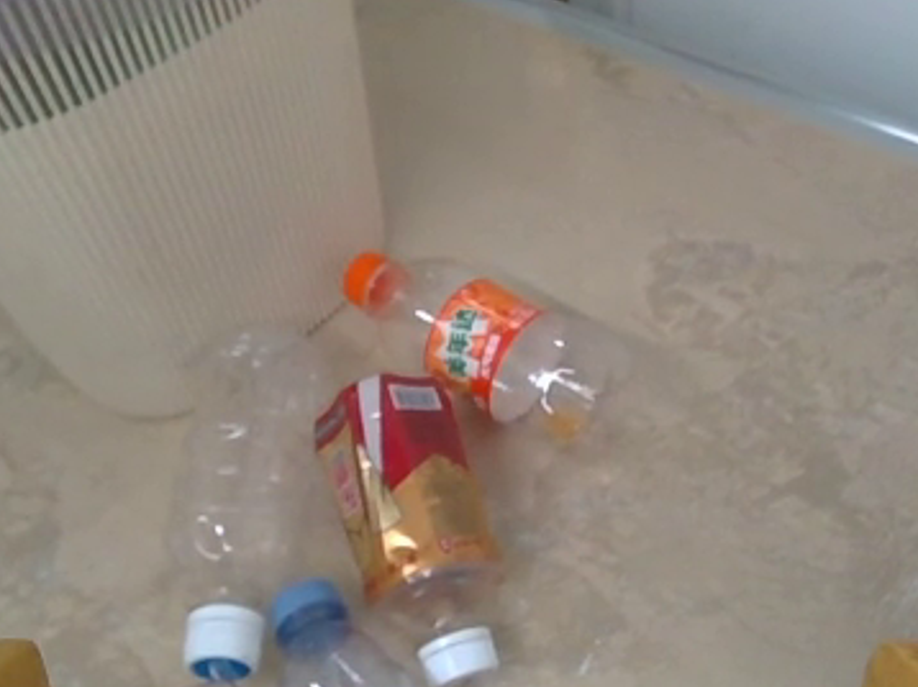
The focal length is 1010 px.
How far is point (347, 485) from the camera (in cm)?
42.8
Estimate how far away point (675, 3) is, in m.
0.78
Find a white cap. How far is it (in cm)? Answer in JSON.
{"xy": [465, 652], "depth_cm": 39.8}
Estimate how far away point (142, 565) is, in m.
0.48
